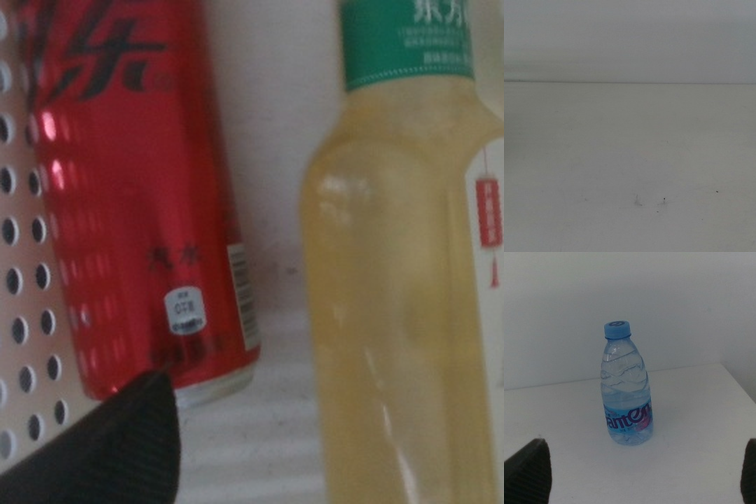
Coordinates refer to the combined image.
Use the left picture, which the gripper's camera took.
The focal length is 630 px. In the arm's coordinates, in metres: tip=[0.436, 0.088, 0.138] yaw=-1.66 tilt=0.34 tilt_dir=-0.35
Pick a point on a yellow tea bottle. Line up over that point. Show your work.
Yellow tea bottle: pixel (418, 280)
Where the gripper would land: (349, 365)
Offset right in the image ~ 0.017 m
Offset up in the image ~ 0.022 m
Image right, in the arm's axes = (cos(yaw), sin(yaw)) = (cos(-1.66), sin(-1.66)) = (-0.089, -0.996)
Image up, in the arm's axes = (-sin(yaw), cos(yaw)) = (0.996, -0.089)
Move = offset right * image right + offset up * image up = 0.017 * (-0.089, -0.996) + 0.022 * (0.996, -0.089) = (0.020, -0.019) m
Target = tip + move = (0.436, 0.088) + (0.020, -0.019) = (0.456, 0.069) m
Length of the move = sqrt(0.020**2 + (-0.019)**2) = 0.028 m
Lined up already (within 0.02 m)? 0.028 >= 0.02, so no
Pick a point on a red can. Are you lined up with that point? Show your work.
Red can: pixel (139, 196)
Where the gripper would land: (349, 365)
Offset right in the image ~ -0.054 m
Offset up in the image ~ 0.045 m
Image right, in the arm's axes = (cos(yaw), sin(yaw)) = (cos(-1.66), sin(-1.66)) = (-0.089, -0.996)
Image up, in the arm's axes = (-sin(yaw), cos(yaw)) = (0.996, -0.089)
Move = offset right * image right + offset up * image up = -0.054 * (-0.089, -0.996) + 0.045 * (0.996, -0.089) = (0.050, 0.050) m
Target = tip + move = (0.436, 0.088) + (0.050, 0.050) = (0.486, 0.138) m
Length of the move = sqrt(0.050**2 + 0.050**2) = 0.071 m
Lined up (within 0.02 m)? 0.071 >= 0.02, so no
